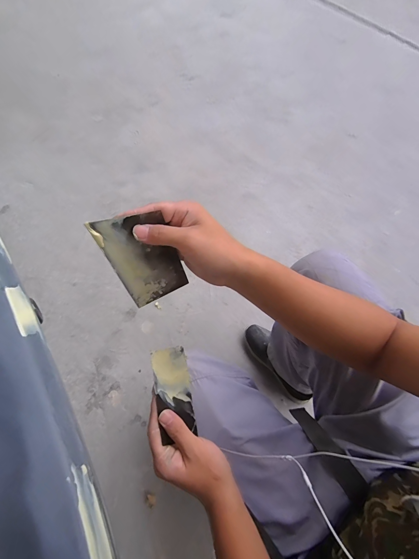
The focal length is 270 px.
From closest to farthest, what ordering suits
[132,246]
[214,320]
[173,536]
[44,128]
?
[132,246]
[173,536]
[214,320]
[44,128]

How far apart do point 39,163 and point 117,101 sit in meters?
0.54

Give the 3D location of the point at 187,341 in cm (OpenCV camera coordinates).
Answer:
(-6.8, 19.1, 85.0)

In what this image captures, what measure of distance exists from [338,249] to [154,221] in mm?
972

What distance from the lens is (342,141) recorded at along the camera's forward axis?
4.357ft

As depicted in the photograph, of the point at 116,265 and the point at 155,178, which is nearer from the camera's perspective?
the point at 116,265

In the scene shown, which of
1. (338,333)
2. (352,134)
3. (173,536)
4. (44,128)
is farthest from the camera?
(352,134)

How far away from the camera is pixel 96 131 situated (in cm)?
121.0

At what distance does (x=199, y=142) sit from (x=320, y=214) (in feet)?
2.09

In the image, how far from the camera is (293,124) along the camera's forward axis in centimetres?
134.5

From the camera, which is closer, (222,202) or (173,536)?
(173,536)

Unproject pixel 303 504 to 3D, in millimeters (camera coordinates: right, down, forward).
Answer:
(135, 324, 394)

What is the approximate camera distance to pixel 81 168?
1.07m

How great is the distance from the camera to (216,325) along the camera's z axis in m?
0.89

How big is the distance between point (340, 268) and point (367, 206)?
949 mm

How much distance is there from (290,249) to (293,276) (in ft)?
2.49

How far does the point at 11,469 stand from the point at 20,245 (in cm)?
90.7

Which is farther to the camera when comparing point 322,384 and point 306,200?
point 306,200

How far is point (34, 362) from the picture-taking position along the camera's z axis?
0.27m

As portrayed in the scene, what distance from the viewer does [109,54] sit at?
5.406 ft

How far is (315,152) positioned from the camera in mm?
1269

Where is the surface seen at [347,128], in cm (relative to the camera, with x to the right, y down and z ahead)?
(69.7, -76.3, 138.5)

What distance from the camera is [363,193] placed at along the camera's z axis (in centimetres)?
122.9
